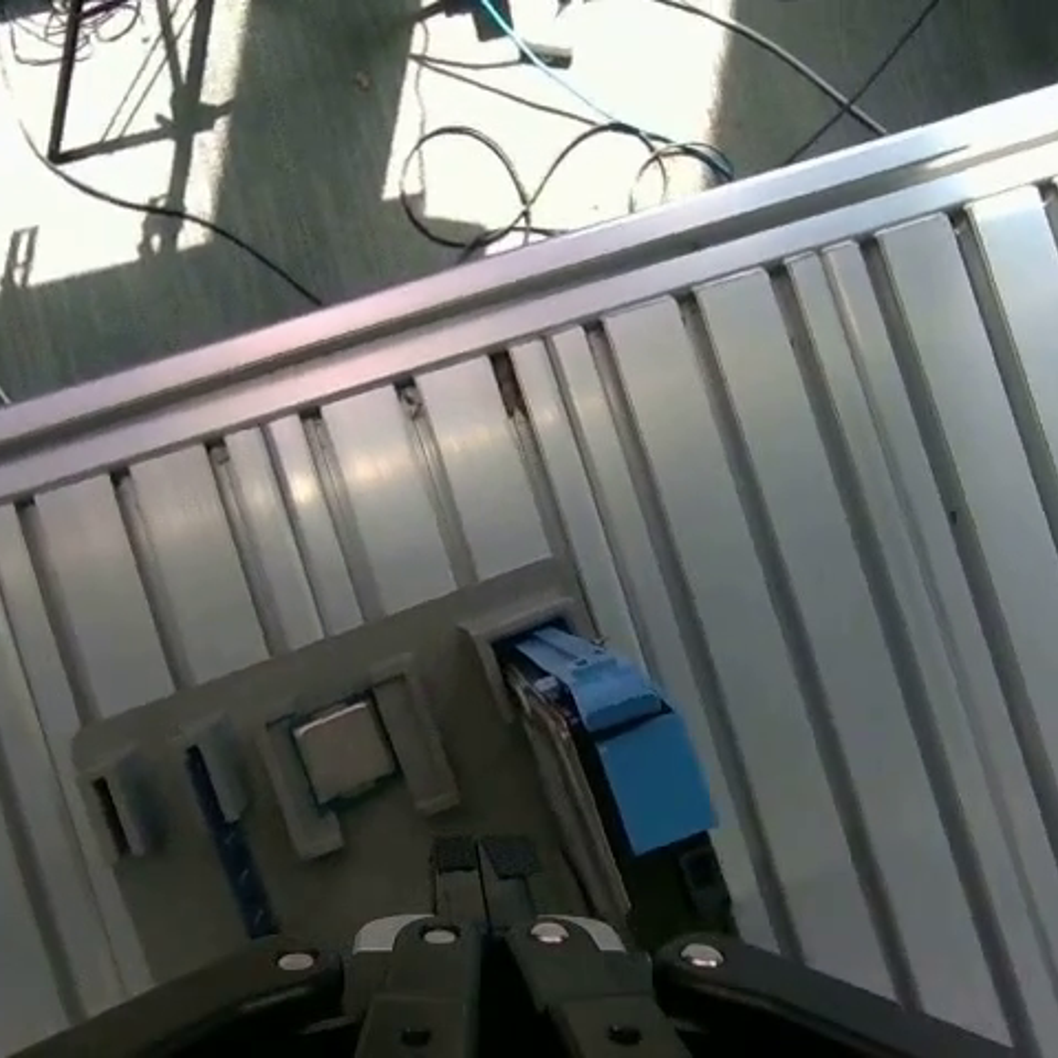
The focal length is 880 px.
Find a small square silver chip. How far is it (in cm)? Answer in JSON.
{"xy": [342, 752], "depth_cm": 33.0}
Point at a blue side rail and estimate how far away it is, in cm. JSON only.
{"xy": [616, 739], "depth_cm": 19.1}
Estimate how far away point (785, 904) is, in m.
0.352
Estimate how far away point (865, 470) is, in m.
0.357
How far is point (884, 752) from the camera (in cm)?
35.4
